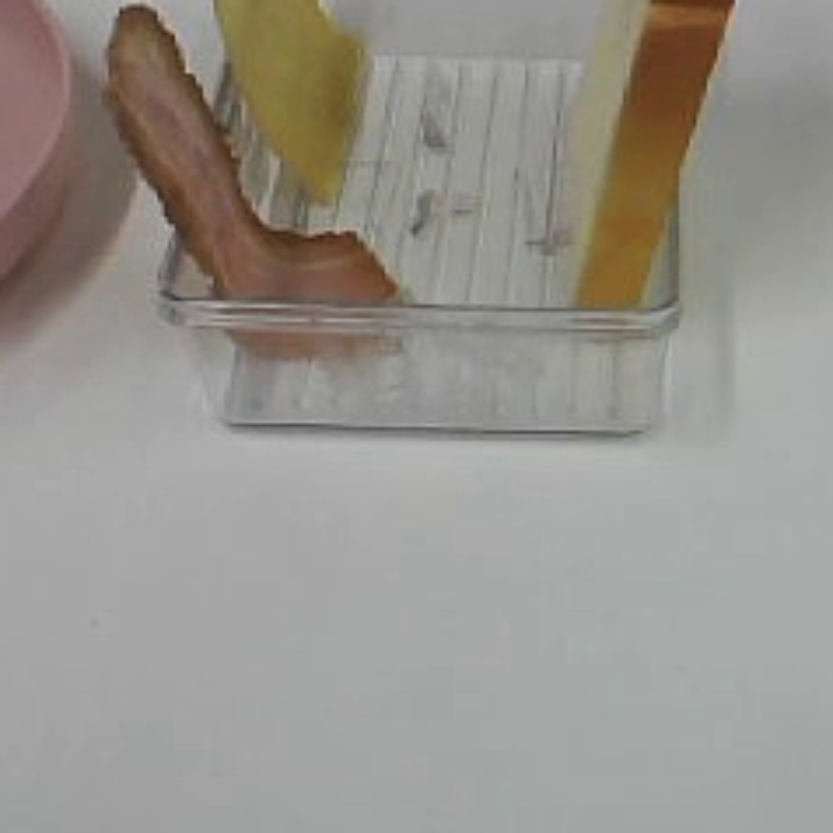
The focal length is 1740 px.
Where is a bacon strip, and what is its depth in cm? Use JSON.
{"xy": [159, 110], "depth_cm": 43.7}
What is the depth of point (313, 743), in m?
0.411
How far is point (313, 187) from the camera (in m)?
0.529
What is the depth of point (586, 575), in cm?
44.4
